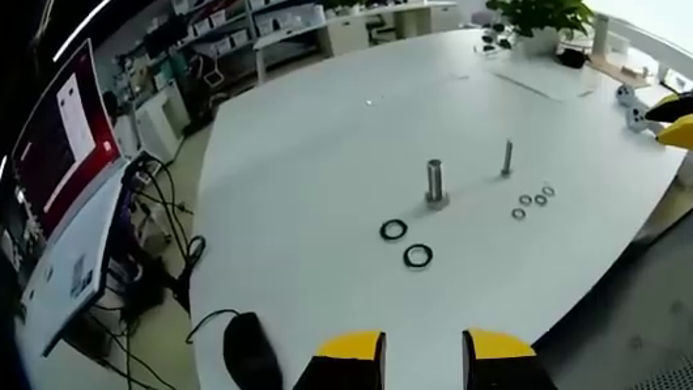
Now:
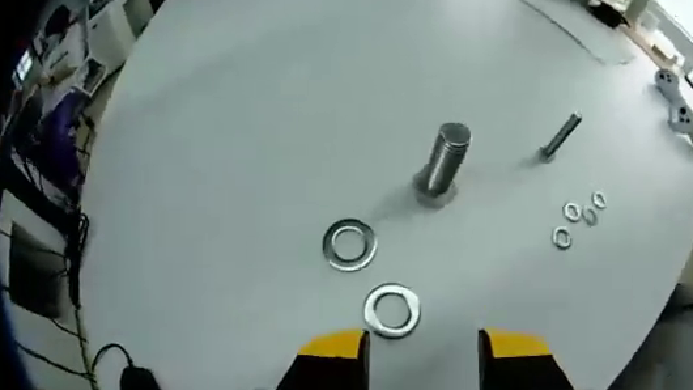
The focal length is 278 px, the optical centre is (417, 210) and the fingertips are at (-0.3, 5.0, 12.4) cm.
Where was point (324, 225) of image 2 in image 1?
[379, 224]
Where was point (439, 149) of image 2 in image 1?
[431, 175]
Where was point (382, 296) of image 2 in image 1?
[414, 251]
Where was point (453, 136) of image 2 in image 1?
[434, 165]
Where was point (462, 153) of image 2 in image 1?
[440, 172]
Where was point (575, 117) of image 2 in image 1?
[509, 142]
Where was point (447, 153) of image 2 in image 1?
[434, 176]
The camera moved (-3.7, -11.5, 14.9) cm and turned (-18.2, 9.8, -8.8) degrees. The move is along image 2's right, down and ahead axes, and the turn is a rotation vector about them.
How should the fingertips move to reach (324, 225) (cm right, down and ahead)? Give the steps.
Match in image 1: (379, 224)
Lens distortion: small
With the camera's turn undone = (379, 224) rotated by (18.2, -9.8, 8.8) degrees = (331, 122)
Disparity in y = 122 - 225 = -103 px
Pixels from centre = 122 - 210 = -88 px
Depth = (focal length * move down - pixels from centre * move ahead) / disparity = (278 * (-11.5) - (-88) * 14.9) / (-103) = (-3197 - (-1311.2)) / (-103) = -1885.8 / (-103) = 18.3 cm
Right of the camera ~ -6.4 cm
Down from the camera ~ 1.0 cm
Offset = (right, down, depth) - fingertips = (-6.4, 1.0, 18.3) - (-0.3, 5.0, 12.4) = (-6.1, -4.0, 5.9) cm
Between the fingers? no
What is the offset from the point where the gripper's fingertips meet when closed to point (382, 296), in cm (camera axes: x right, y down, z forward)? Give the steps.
Match in image 1: (414, 251)
Lens distortion: small
With the camera's turn undone = (414, 251) rotated by (18.2, -9.8, 8.8) degrees = (366, 157)
Disparity in y = 157 - 296 = -139 px
Pixels from centre = 157 - 210 = -53 px
Depth = (focal length * move down - pixels from centre * move ahead) / disparity = (278 * (-11.5) - (-53) * 14.9) / (-139) = (-3197 - (-789.7)) / (-139) = -2407.3 / (-139) = 17.3 cm
Right of the camera ~ -2.3 cm
Down from the camera ~ 5.6 cm
Offset = (right, down, depth) - fingertips = (-2.3, 5.6, 17.3) - (-0.3, 5.0, 12.4) = (-2.0, 0.6, 4.9) cm
Between the fingers? no
